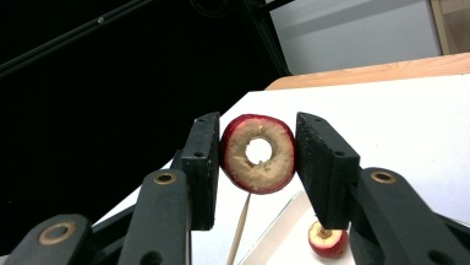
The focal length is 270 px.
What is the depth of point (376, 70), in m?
0.450
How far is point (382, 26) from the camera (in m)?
1.323
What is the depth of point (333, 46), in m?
1.543
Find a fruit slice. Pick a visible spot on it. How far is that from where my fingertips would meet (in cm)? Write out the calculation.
Where the fingertips would meet: pixel (256, 133), depth ~ 11.2 cm
Fruit slice: pixel (327, 239), depth ~ 19.7 cm
Ahead = object depth - fingertip depth = 19.7 - 11.2 = 8.5 cm
Right of the fingertips ~ 5.9 cm
Down from the fingertips ~ 8.5 cm
Distance = sqrt(ahead**2 + right**2 + down**2) = sqrt(8.5**2 + 5.9**2 + 8.5**2) = 13.4 cm
